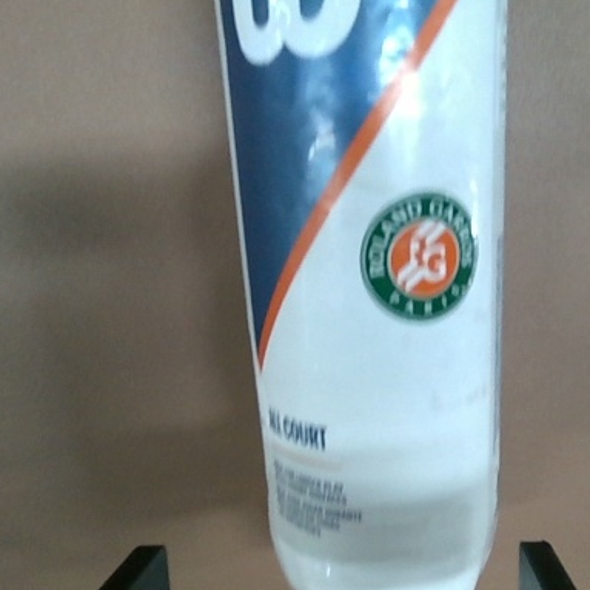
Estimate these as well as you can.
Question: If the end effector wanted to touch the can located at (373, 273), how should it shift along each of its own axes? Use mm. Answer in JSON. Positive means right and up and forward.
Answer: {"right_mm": 8, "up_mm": 77, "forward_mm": -19}

